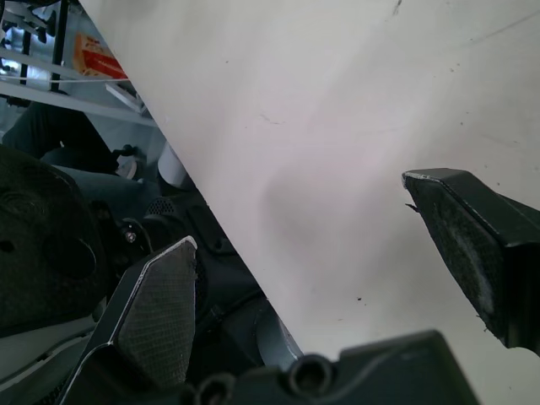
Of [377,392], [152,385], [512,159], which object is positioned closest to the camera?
[377,392]

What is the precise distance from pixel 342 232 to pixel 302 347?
47 millimetres

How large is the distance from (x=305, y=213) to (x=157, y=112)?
124 millimetres

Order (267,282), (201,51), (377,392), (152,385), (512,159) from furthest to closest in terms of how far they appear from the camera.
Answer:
(201,51)
(267,282)
(512,159)
(152,385)
(377,392)

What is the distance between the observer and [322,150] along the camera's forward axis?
5.38 inches

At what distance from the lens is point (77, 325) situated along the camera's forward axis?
0.122m

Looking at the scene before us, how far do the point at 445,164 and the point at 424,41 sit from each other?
0.160 feet

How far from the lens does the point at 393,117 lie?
0.123m

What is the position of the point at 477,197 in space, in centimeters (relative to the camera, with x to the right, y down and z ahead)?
(4.4, -0.1, 7.0)

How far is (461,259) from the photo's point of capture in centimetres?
7.6

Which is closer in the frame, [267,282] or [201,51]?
[267,282]

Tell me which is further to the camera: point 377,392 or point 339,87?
point 339,87

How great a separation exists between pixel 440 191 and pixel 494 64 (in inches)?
2.47

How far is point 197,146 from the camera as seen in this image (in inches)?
7.01

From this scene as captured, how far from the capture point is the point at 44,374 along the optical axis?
118 millimetres

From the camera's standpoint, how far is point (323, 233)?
130mm

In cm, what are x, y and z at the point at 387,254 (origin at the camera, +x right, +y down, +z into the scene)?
(4.1, 1.9, 11.5)

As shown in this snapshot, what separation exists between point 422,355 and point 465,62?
11.0 centimetres

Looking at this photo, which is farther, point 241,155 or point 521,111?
point 241,155

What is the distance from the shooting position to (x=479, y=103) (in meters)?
0.109

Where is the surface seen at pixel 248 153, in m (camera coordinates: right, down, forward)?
(-0.011, -0.023, 0.158)

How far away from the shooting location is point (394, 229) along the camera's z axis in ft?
0.378

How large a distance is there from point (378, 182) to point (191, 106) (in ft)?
0.384
